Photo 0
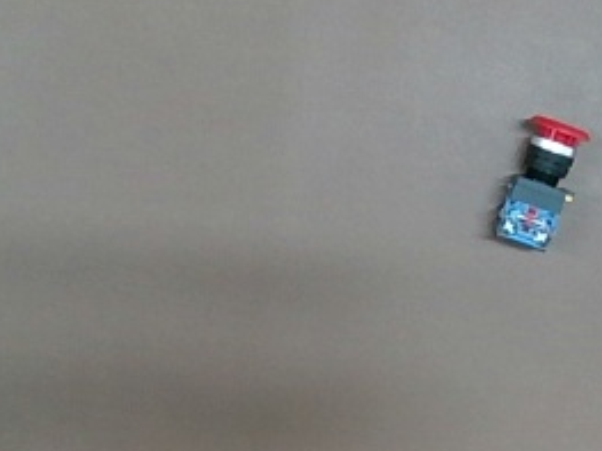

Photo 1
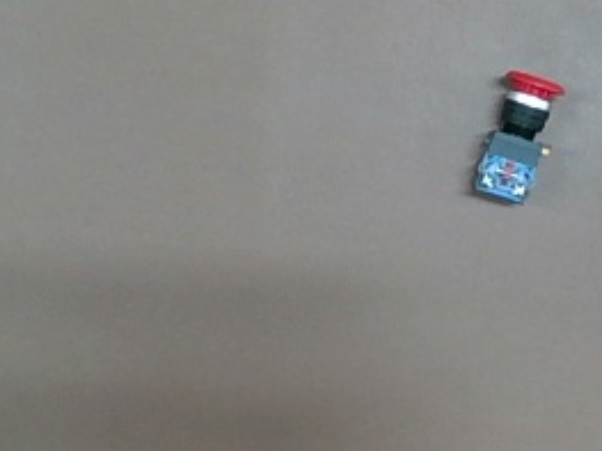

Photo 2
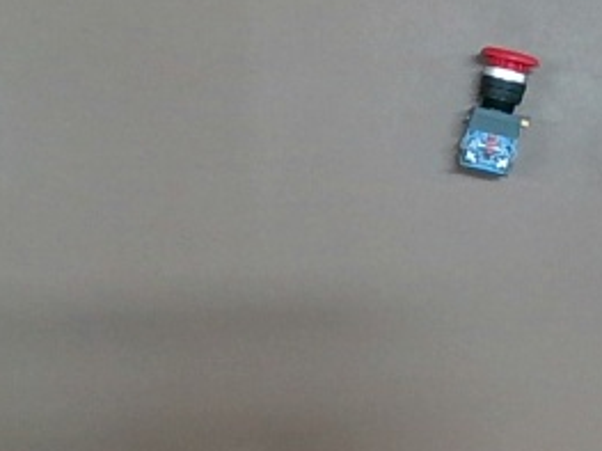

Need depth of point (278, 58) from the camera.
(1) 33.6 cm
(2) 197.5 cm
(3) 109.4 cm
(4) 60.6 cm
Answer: (4)
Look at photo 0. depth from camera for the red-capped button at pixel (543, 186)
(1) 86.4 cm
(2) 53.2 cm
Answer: (2)
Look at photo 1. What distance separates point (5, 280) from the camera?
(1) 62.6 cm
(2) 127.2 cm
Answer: (1)
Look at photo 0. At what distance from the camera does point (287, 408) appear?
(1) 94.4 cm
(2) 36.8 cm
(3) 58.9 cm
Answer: (3)
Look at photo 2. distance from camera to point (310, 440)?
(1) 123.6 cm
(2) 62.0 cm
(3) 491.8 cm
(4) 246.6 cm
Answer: (2)
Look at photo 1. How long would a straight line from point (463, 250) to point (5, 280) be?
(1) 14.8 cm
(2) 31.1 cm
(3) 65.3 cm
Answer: (2)
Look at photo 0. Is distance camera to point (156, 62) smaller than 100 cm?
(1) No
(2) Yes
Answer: (2)
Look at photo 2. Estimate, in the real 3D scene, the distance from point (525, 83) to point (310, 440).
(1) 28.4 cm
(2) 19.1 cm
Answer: (1)
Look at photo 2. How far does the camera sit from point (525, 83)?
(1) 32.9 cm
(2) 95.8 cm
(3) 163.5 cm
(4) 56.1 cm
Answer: (4)
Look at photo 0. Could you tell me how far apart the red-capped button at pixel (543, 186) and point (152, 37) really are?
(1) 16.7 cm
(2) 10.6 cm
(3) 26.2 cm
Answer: (3)
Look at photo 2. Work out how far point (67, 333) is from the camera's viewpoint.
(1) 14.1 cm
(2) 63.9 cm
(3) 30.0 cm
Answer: (2)
